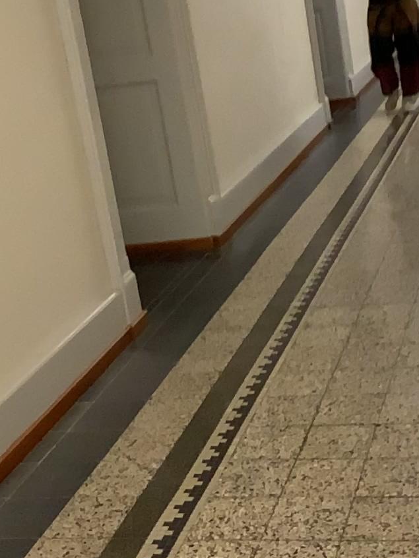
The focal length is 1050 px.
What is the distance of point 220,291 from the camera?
4547 millimetres

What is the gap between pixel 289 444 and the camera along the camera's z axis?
3.13 meters

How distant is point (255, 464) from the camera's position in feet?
10.00

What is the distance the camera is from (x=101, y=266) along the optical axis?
4.08 meters

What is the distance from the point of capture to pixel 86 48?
486cm

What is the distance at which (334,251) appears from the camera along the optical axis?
4.78 meters

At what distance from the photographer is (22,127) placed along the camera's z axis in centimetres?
355

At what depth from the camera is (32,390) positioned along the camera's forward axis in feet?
11.3
